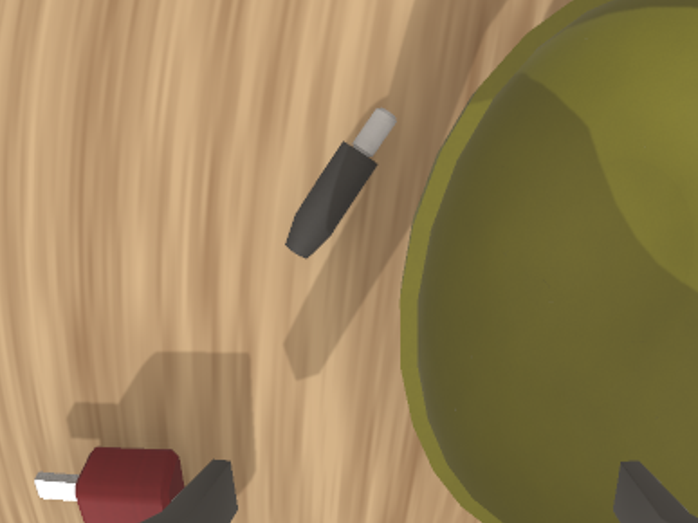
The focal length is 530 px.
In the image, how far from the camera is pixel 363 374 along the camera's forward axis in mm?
137

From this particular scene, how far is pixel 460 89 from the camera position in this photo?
4.74 inches

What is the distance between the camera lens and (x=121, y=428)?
5.27 inches

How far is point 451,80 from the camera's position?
0.120 meters

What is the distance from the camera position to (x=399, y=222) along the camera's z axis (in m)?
0.128

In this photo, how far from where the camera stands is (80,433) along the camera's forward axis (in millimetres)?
133

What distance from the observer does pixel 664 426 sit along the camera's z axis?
13.5 cm

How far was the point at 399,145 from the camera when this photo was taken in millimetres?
123

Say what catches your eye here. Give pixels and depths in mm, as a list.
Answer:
- bowl (635,258): 133 mm
- plug (338,186): 114 mm
